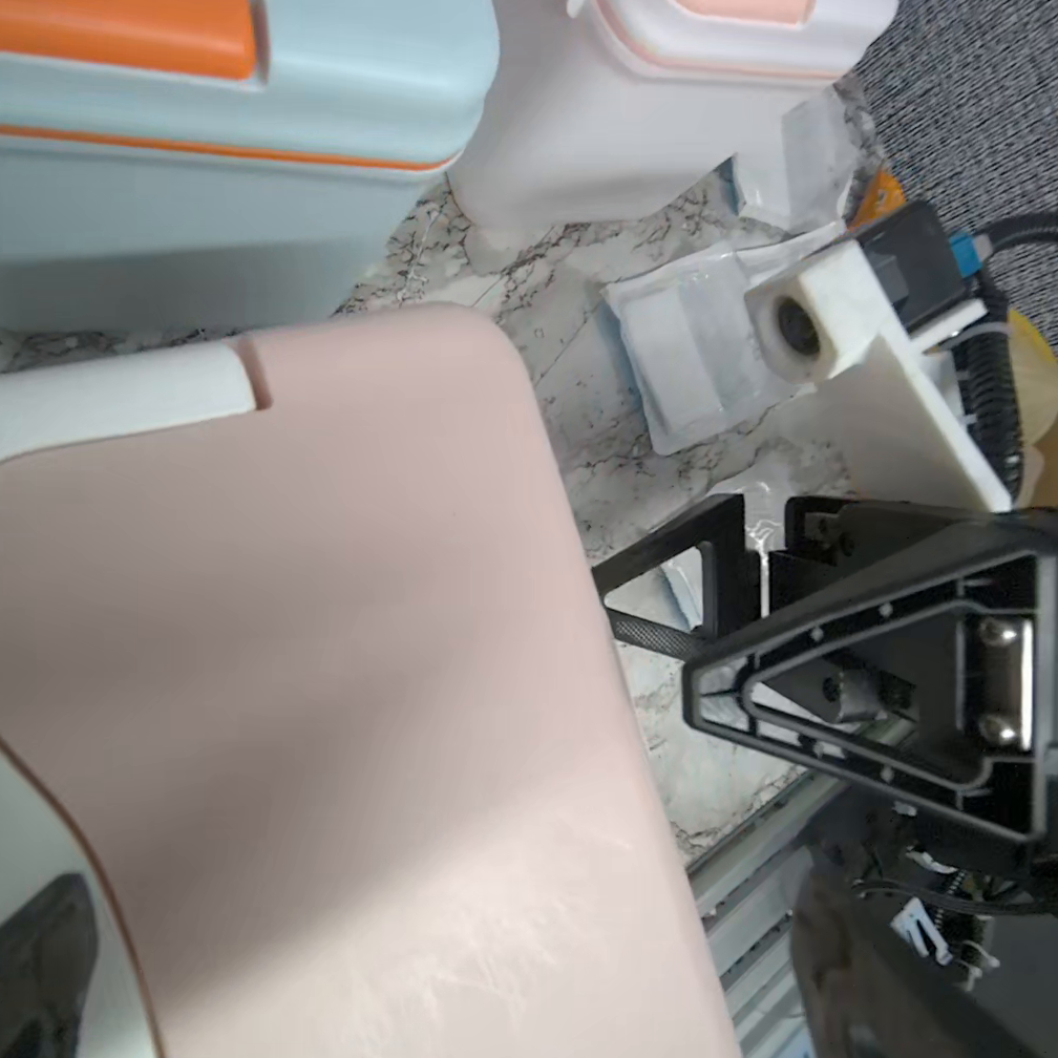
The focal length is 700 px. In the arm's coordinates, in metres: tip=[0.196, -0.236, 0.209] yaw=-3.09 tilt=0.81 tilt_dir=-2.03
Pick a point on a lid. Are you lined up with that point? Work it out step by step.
Lid: at (165, 3)
Spot straight below the gripper: (332, 845)
Offset right in the picture: about -0.040 m
Offset up in the picture: about 0.159 m
Picture right, in the arm's axes = (cos(yaw), sin(yaw)) = (cos(-3.09), sin(-3.09)) = (-0.999, -0.052)
Picture up, in the arm's axes = (-sin(yaw), cos(yaw)) = (0.052, -0.999)
Move = offset right * picture right + offset up * picture up = -0.040 * (-0.999, -0.052) + 0.159 * (0.052, -0.999) = (0.048, -0.157) m
Goal = tip + move = (0.196, -0.236) + (0.048, -0.157) = (0.244, -0.393) m
Distance to move = sqrt(0.048^2 + (-0.157)^2) = 0.164 m
Lined up (within 0.02 m)? 0.164 >= 0.02, so no
